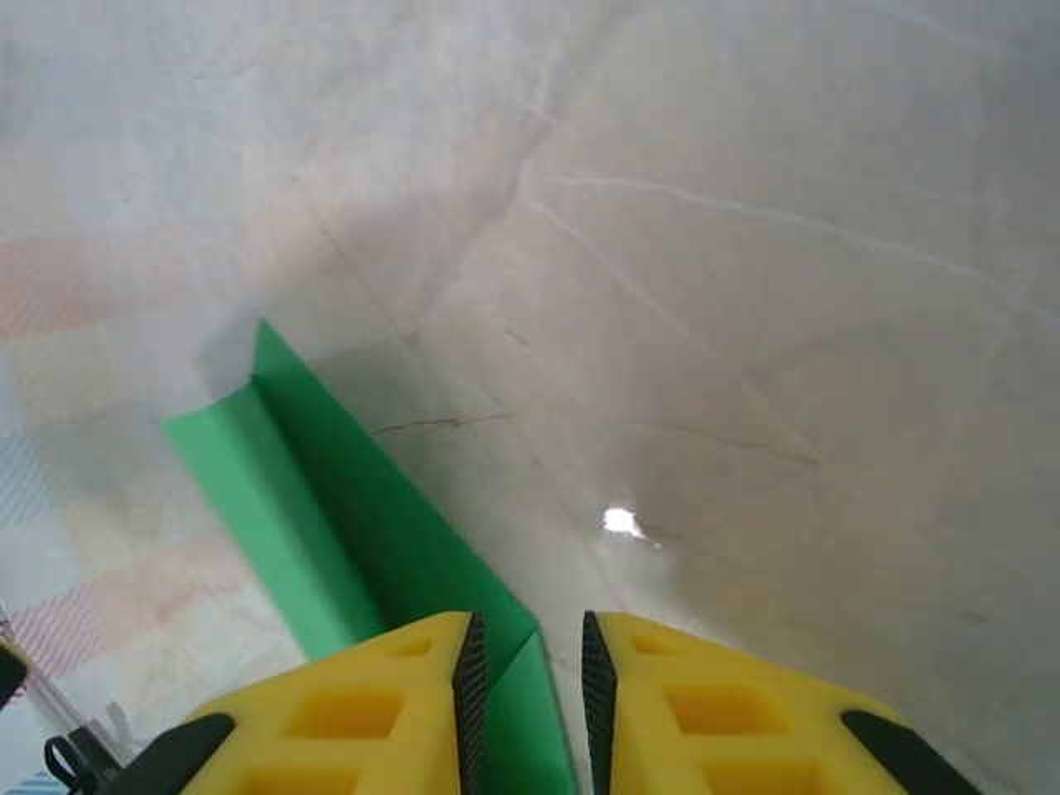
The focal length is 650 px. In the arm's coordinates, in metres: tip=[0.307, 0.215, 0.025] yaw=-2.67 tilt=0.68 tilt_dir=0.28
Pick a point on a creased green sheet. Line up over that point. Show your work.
Creased green sheet: pixel (355, 555)
Spot straight below the gripper: (603, 583)
Offset right in the image ≈ -0.067 m
Offset up in the image ≈ -0.022 m, ignoring height (the point only appears above the landing spot because of the viewpoint)
Image right, in the arm's axes = (cos(yaw), sin(yaw)) = (cos(-2.67), sin(-2.67)) = (-0.891, -0.454)
Image up, in the arm's axes = (-sin(yaw), cos(yaw)) = (0.454, -0.891)
Move = offset right × image right + offset up × image up = -0.067 × (-0.891, -0.454) + (-0.022) × (0.454, -0.891) = (0.050, 0.050) m
Target = tip + move = (0.307, 0.215) + (0.050, 0.050) = (0.357, 0.265) m
Distance to move = √(0.050² + 0.050²) = 0.071 m
Lined up to begin with (within 0.02 m)? 0.071 ≥ 0.02, so no
